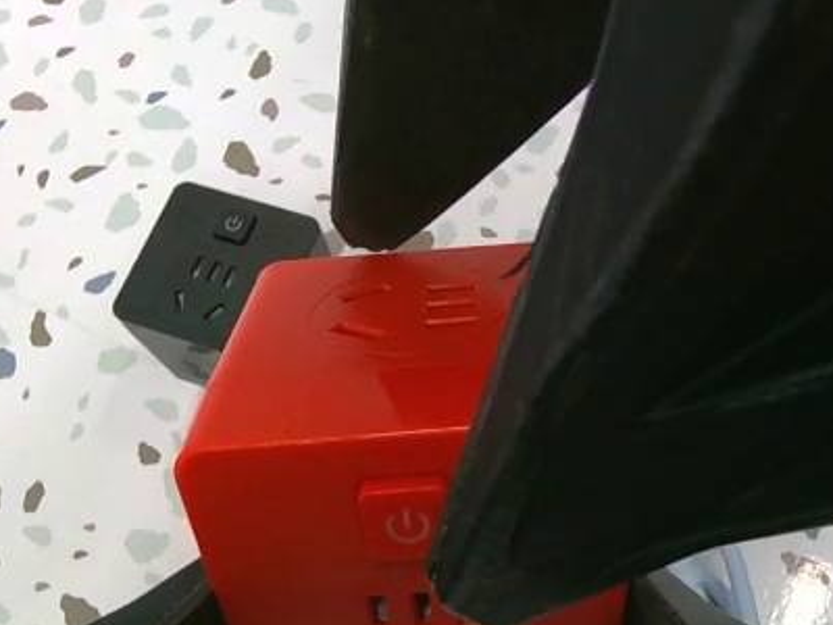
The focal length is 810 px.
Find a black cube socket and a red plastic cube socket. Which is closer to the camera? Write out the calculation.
Black cube socket: at (207, 251), depth: about 28.9 cm
Red plastic cube socket: at (327, 434), depth: about 10.1 cm
Depths: 10.1 < 28.9
Closer: red plastic cube socket
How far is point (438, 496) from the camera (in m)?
0.103
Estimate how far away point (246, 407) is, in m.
0.108
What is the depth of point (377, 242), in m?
0.147
